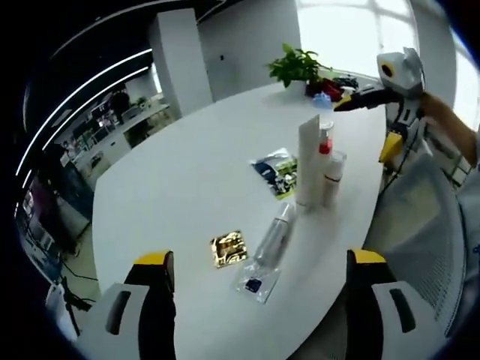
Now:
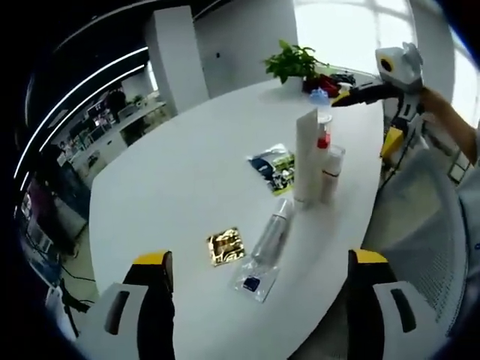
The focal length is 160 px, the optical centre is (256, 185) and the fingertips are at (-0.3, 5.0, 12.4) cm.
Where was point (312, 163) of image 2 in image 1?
[314, 169]
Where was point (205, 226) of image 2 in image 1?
[208, 228]
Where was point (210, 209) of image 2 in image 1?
[213, 212]
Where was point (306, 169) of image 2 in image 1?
[308, 175]
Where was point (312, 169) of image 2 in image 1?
[314, 174]
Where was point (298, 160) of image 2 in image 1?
[300, 166]
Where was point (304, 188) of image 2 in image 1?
[306, 192]
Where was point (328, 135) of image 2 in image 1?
[329, 140]
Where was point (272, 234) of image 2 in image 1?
[274, 237]
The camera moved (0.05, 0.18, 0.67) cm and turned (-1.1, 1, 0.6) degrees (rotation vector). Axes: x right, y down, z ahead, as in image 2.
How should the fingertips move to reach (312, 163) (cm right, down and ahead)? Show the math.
Same point in image 1: (314, 169)
Lens distortion: small
With the camera's turn undone = (314, 169) rotated by (1.1, -1, -0.6) degrees = (311, 165)
Shift in y = 165 - 163 = 2 px, too small to triangulate
Depth ~ 22.3 cm
Right of the camera ~ 8.3 cm
Down from the camera ~ -3.1 cm
From the fingertips = (right, down, depth) - fingertips = (8.3, -3.1, 22.3) - (-0.3, 5.0, 12.4) = (8.6, -8.1, 9.9) cm
Is that point where the fingertips would close? no
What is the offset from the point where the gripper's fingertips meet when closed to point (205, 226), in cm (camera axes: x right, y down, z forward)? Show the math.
Same point in image 1: (208, 228)
Lens distortion: small
With the camera's turn undone = (208, 228) rotated by (1.1, -1, -0.6) degrees = (206, 225)
Shift in x = 206 - 205 = 1 px, too small to triangulate
Depth ~ 30.2 cm
Right of the camera ~ -10.3 cm
Down from the camera ~ 8.3 cm
From the fingertips = (right, down, depth) - fingertips = (-10.3, 8.3, 30.2) - (-0.3, 5.0, 12.4) = (-10.0, 3.3, 17.8) cm
Is that point where the fingertips would close? no
